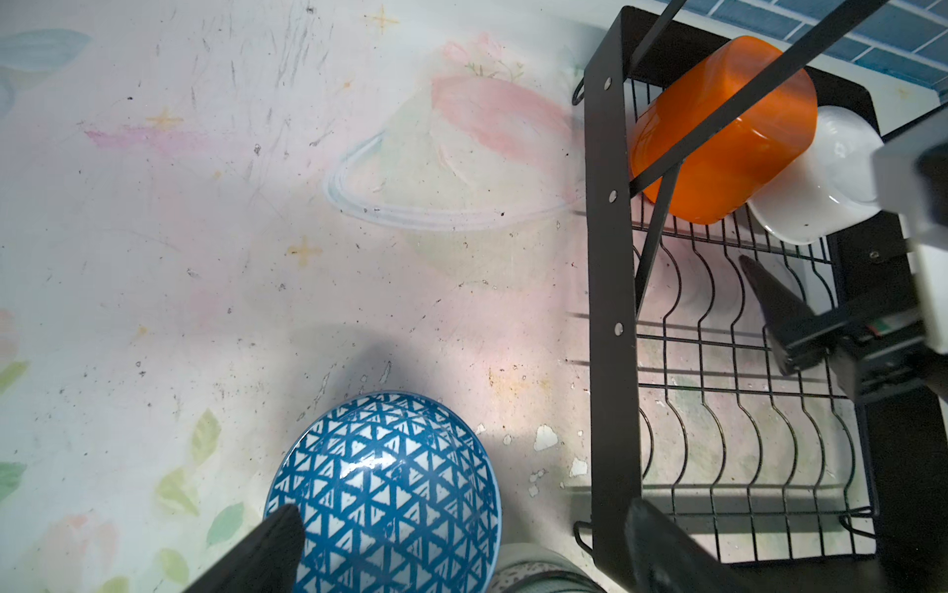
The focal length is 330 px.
* **fingertip distance (the dish rack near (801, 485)):** 37.7 cm
